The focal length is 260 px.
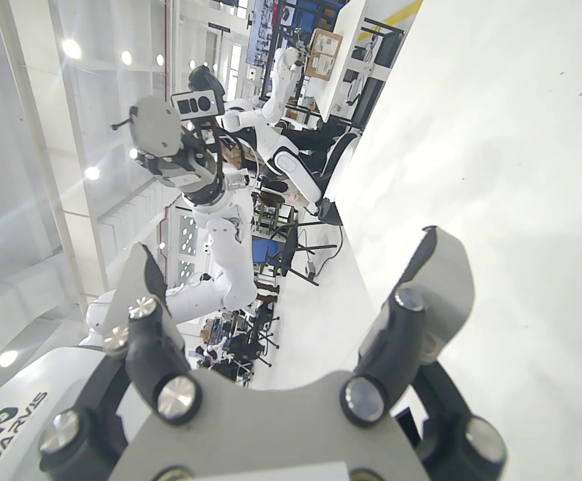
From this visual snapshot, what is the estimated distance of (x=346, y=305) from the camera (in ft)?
6.592

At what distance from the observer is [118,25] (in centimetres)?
345.8

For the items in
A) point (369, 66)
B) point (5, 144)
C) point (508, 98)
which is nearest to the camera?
point (508, 98)

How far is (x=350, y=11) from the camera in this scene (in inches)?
51.25

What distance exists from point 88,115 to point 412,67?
4.713m

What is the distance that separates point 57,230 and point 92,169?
44.05 inches

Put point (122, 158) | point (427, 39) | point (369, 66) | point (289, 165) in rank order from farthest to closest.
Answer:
point (122, 158)
point (289, 165)
point (369, 66)
point (427, 39)

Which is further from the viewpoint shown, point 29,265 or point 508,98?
point 29,265

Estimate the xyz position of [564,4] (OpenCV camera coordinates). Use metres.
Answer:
(0.213, -0.185, 0.188)

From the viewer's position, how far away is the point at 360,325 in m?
1.734

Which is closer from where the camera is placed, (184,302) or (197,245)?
(184,302)

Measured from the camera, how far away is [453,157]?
0.269m

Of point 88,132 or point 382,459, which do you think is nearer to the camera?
point 382,459

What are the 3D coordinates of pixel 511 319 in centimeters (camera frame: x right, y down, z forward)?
(15.7, 5.5, 18.2)

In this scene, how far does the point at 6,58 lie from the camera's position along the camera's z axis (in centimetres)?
247.9

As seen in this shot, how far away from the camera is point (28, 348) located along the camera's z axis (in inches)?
139.27

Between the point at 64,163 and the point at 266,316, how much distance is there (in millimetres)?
3897

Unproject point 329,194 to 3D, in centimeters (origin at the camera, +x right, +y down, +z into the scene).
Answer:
(29.8, -35.5, 182.8)

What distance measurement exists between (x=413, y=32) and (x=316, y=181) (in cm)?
154.1

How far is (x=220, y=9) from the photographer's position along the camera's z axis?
457.9 centimetres

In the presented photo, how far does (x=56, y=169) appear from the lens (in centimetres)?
317.0

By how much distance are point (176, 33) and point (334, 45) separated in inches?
187.58

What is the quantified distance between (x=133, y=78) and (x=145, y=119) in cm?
534.3
